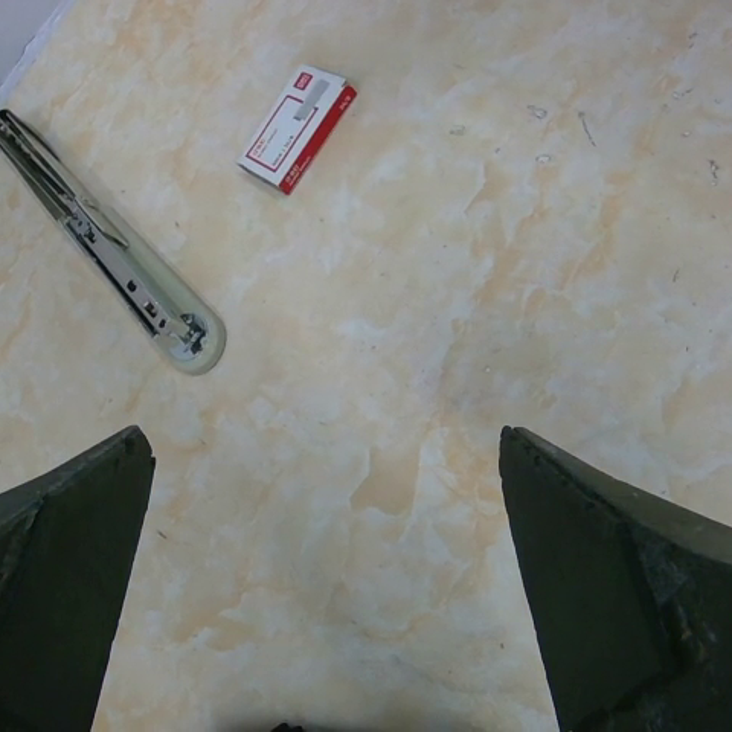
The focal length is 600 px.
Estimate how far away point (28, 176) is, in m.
0.410
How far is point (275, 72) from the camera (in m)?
0.362
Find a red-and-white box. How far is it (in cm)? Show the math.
Pixel: (308, 107)
Opposite edges: (262, 177), (332, 73)
Size in pixels = sqrt((332 - 262)**2 + (177 - 73)**2) = 125 px
Real size ~ 6.8 cm
Depth = focal length * real size / size in pixels = 600 * 6.8 / 125 = 32.6 cm
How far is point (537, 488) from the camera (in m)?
0.121
